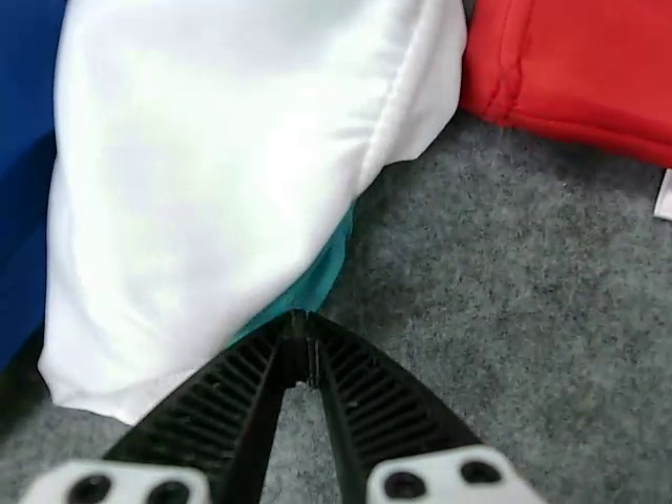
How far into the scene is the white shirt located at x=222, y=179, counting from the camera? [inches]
4.4
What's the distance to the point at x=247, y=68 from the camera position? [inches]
4.3
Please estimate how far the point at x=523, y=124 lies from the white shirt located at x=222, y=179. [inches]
3.4
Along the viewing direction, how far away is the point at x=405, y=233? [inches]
6.1
